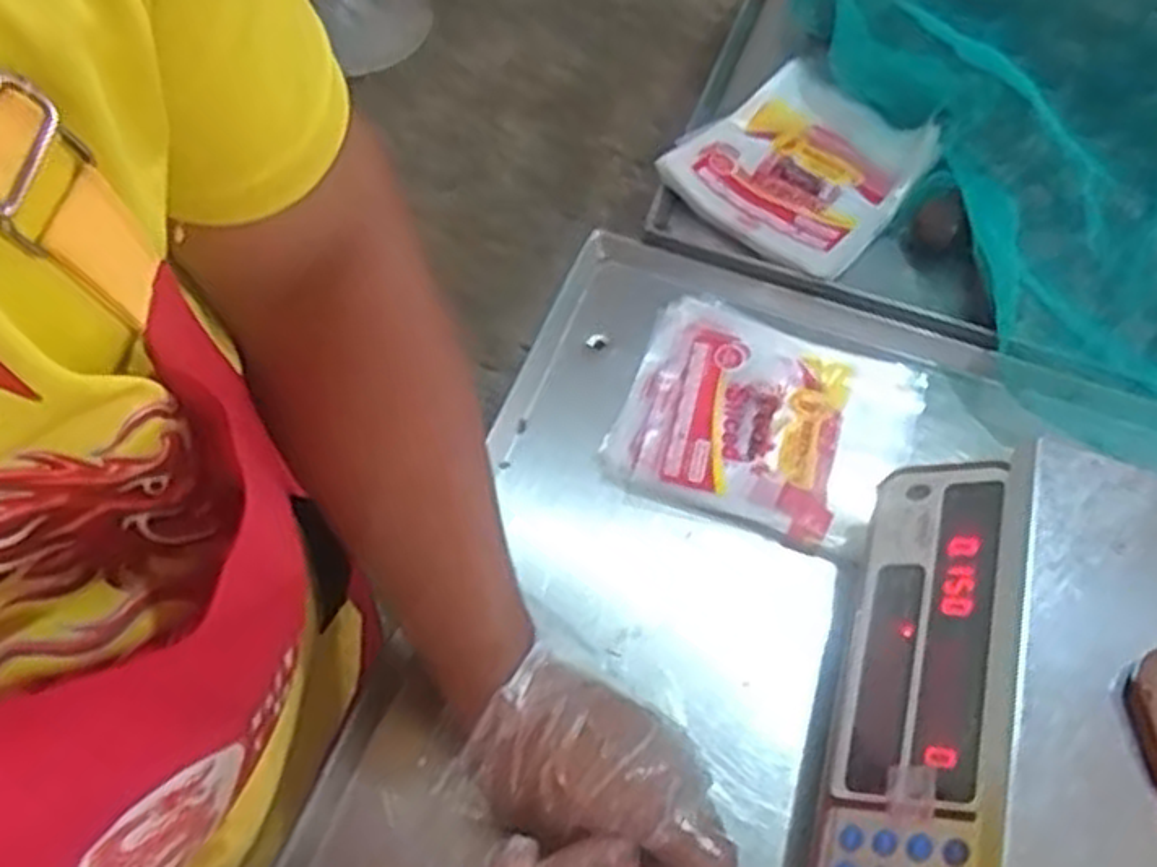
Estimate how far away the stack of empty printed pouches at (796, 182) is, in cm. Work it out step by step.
Endpoints: (683, 136), (853, 264)
Actual size ≈ 16.6 cm
Size in pixels = √((853 − 683)² + (264 − 136)²) = 213 px
Focal length ≈ 1070 px
Distance from the camera = focal length × actual size ÷ size in pixels = 1070 × 16.6 ÷ 213 = 83.4 cm
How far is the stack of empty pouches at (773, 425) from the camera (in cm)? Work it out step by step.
Endpoints: (634, 376), (888, 472)
Actual size ≈ 18.5 cm
Size in pixels = √((888 − 634)² + (472 − 376)²) = 272 px
Distance from the camera = focal length × actual size ÷ size in pixels = 1070 × 18.5 ÷ 272 = 72.8 cm
